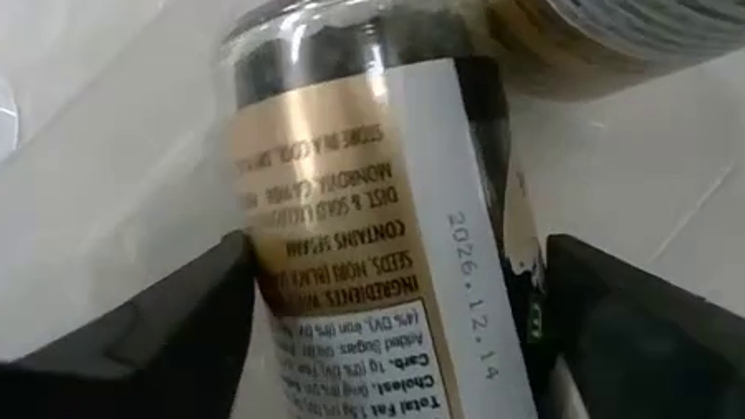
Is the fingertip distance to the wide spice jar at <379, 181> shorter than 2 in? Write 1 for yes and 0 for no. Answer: 1
